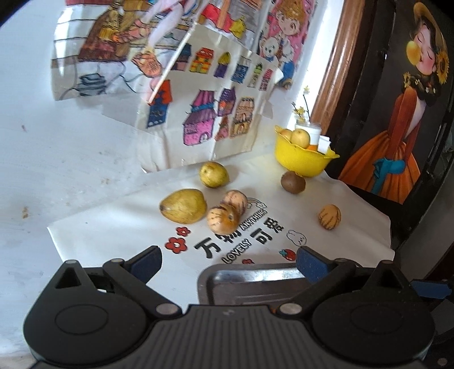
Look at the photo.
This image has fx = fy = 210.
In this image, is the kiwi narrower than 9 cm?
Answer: yes
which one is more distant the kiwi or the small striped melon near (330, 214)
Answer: the kiwi
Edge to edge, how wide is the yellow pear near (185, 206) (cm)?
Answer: about 6.8 cm
